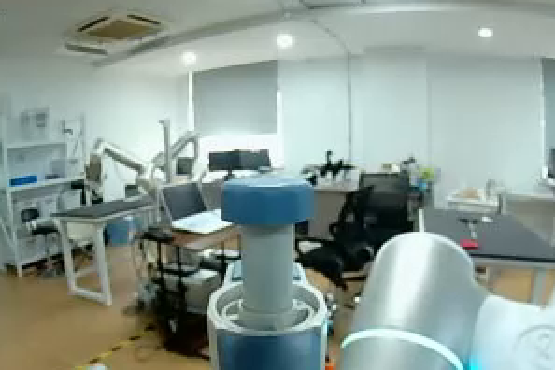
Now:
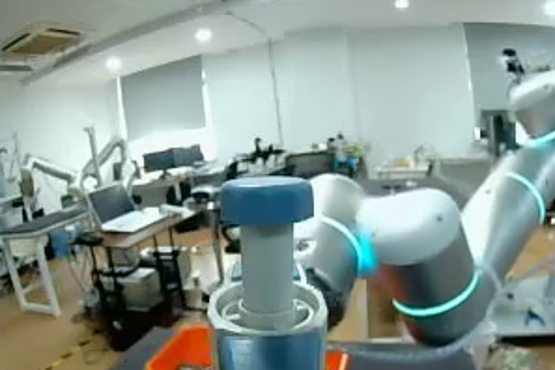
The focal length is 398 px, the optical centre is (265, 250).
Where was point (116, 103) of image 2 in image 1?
[187, 98]
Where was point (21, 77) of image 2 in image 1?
[94, 60]
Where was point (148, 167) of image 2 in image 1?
[212, 166]
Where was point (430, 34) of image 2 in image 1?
[508, 66]
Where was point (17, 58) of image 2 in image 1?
[93, 41]
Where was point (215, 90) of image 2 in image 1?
[289, 97]
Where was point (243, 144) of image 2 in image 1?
[314, 156]
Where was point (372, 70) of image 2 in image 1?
[449, 96]
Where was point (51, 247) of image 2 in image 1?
[107, 234]
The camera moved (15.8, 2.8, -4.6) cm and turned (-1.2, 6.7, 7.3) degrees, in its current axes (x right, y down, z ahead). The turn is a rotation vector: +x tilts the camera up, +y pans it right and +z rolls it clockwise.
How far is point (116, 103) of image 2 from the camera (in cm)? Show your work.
Match in image 1: (187, 98)
Lens distortion: too large to triangulate
Depth by eye ≈ 605.8 cm
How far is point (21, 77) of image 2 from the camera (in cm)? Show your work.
Match in image 1: (94, 60)
Lens distortion: too large to triangulate
Depth by eye ≈ 433.2 cm
